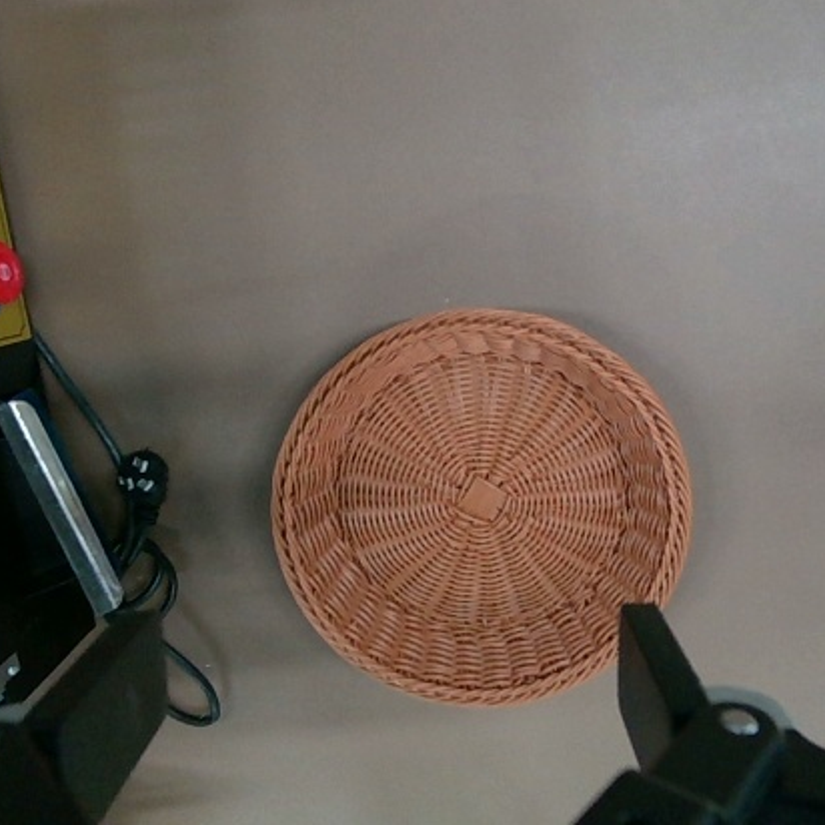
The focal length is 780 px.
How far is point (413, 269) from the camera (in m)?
0.568
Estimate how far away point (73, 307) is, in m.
0.571
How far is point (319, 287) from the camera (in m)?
0.570
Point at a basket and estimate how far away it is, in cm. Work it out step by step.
Location: (481, 475)
Endpoints: (337, 649), (623, 363)
Span in pixels = sqrt((623 - 337)**2 + (649 - 363)**2) = 404 px
True span ~ 29.0 cm
Distance from the camera = focal length * true span / span in pixels = 780 * 29.0 / 404 = 56.0 cm
